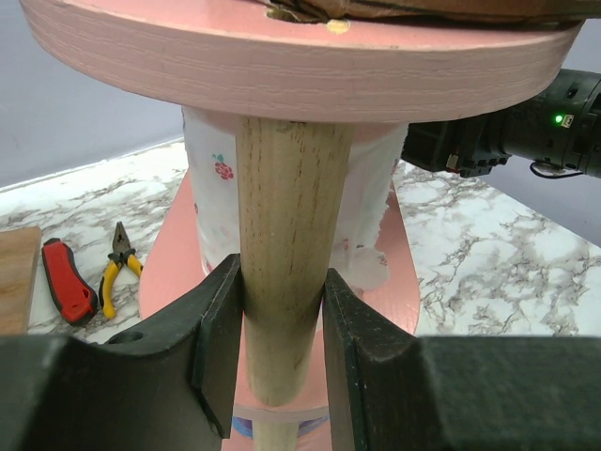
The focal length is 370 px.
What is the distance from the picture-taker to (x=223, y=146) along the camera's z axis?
0.108 meters

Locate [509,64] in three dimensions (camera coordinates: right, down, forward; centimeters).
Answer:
(4.3, -3.4, 7.5)

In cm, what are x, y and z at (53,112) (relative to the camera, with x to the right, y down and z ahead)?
(-38.7, -18.2, 56.3)

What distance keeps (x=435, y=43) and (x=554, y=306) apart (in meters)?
0.540

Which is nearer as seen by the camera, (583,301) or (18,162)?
(583,301)

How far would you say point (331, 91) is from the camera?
0.237 ft

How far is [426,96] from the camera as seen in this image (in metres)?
0.075

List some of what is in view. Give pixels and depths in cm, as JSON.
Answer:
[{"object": "wooden post", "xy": [286, 188], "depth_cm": 9.8}]

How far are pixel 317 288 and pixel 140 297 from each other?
0.451ft

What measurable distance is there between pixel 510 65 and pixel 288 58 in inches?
1.83

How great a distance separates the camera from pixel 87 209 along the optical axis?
54.6 cm

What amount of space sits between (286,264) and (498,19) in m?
0.082

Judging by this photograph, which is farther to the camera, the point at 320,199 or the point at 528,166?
the point at 528,166

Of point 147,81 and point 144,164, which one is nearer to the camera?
point 147,81

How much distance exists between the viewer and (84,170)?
0.614 m

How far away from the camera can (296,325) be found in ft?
0.282

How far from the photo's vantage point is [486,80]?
2.98 inches

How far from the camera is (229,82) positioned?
0.235ft
